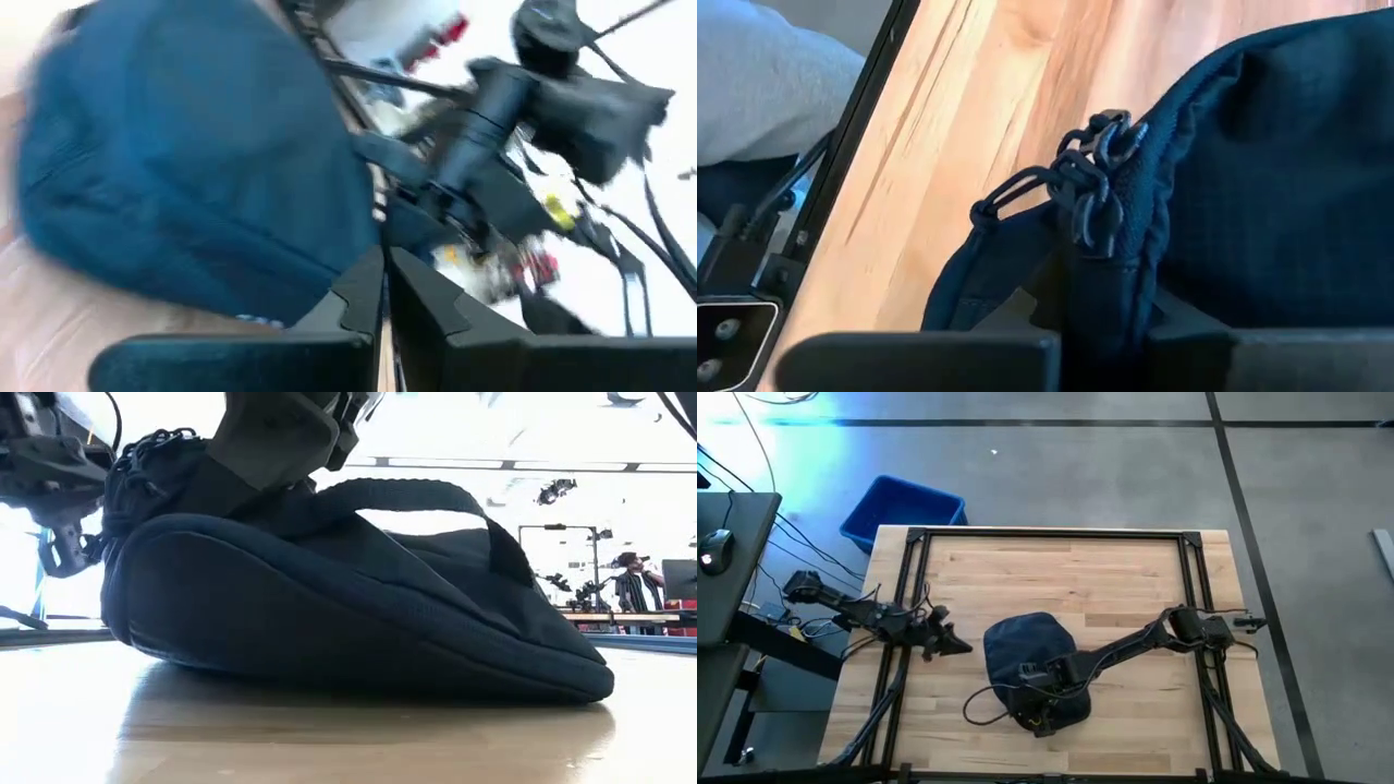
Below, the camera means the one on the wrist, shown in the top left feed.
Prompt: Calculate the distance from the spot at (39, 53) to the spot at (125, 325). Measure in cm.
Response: Approx. 16.2 cm.

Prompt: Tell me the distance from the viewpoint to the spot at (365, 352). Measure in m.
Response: Approx. 0.034 m.

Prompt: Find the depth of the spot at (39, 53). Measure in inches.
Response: Approx. 7.8 in.

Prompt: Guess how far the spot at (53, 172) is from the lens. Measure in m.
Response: Approx. 0.144 m.

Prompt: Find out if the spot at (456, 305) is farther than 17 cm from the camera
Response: No.

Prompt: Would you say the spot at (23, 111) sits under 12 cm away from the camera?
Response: No.

